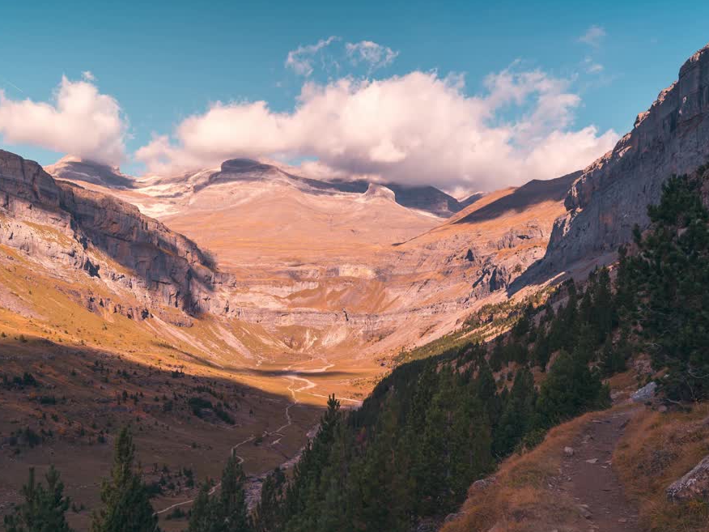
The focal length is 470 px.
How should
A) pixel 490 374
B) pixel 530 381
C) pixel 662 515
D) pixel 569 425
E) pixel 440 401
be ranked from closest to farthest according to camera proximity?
pixel 662 515
pixel 569 425
pixel 440 401
pixel 530 381
pixel 490 374

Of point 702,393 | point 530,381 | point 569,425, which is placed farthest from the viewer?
point 530,381

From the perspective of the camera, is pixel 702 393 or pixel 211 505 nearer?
pixel 702 393

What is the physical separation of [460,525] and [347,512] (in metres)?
5.64

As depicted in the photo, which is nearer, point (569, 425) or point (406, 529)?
point (406, 529)

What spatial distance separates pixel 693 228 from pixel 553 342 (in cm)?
5782

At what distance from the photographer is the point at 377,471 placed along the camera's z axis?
23417 millimetres

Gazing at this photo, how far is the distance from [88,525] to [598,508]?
63.6 metres

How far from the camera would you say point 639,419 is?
2409 cm

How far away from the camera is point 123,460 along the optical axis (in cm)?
3643

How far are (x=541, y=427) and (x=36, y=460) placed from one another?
268 feet

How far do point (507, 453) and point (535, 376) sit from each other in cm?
3616

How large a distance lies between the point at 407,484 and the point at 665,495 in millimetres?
13612

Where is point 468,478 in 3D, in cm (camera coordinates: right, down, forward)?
(747, 1412, 3117)

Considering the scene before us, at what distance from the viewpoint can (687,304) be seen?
2284cm

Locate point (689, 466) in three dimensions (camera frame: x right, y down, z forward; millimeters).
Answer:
(11253, 6804, 16320)

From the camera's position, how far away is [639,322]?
2424 cm

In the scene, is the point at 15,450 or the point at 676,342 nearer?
the point at 676,342

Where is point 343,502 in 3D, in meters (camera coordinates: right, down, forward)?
(-0.62, 12.23, 23.82)

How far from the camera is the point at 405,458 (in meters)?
27.0

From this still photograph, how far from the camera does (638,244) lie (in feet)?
74.1

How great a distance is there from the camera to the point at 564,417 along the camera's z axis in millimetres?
35803

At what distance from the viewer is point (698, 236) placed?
22.8 metres
